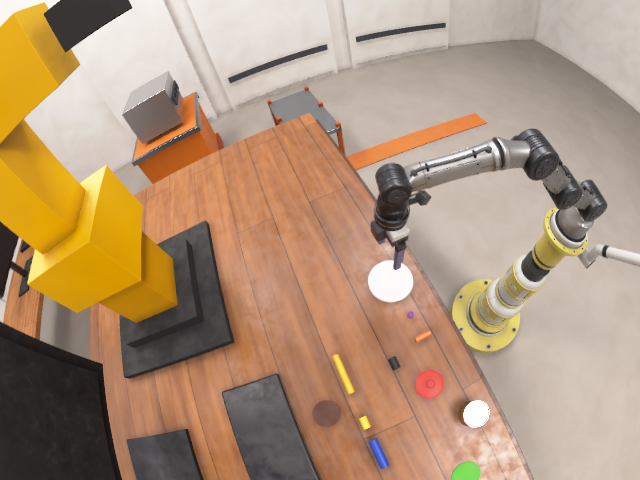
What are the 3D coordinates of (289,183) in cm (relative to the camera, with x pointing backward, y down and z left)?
(-108.9, -21.5, 11.6)

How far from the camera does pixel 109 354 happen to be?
32.44 inches

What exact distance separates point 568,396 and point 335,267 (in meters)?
1.565

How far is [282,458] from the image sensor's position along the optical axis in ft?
1.914

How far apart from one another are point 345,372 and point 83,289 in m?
0.689

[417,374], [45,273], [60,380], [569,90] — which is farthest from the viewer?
[569,90]

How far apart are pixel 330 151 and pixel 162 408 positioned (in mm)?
1121

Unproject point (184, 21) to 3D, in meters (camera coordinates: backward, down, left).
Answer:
(-2.028, -2.101, 1.303)

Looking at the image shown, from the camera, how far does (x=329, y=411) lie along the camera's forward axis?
25.45 inches

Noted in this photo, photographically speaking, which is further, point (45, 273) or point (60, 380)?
point (45, 273)

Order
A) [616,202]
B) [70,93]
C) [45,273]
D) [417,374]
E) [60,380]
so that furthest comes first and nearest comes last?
[70,93] → [616,202] → [417,374] → [45,273] → [60,380]

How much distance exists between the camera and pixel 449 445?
54.5 centimetres

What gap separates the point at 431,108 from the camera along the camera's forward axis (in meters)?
2.429

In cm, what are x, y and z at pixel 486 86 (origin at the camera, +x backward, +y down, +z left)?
(-255.4, -170.8, -185.2)

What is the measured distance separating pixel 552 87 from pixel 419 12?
1.915m

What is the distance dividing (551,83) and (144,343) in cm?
459.9

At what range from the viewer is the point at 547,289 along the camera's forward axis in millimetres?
1386

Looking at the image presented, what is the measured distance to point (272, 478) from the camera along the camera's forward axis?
555mm

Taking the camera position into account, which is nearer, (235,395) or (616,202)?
(235,395)

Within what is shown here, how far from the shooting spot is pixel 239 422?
648mm

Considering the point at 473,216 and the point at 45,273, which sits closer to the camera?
the point at 45,273

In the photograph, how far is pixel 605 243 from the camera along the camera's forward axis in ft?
4.635

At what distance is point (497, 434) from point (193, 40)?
135.98 inches
